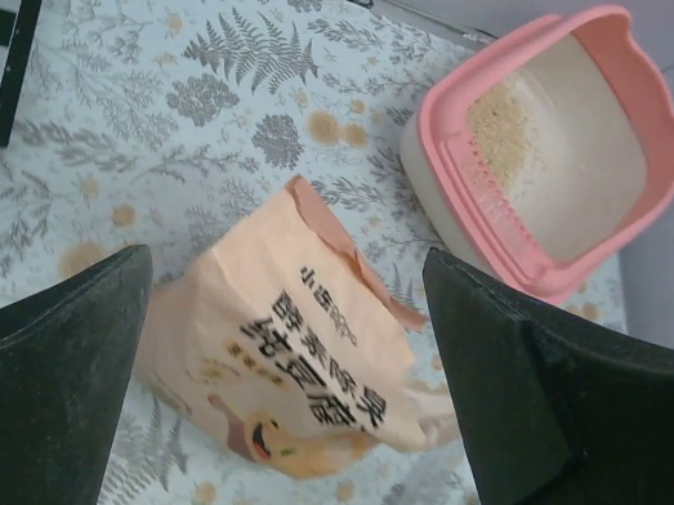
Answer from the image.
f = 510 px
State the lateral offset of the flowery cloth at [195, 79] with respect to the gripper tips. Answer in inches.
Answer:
left 4
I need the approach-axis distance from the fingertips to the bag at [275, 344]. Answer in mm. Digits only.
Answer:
44
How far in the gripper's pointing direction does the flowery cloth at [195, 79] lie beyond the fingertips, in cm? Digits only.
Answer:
34
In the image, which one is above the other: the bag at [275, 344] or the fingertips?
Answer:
the fingertips
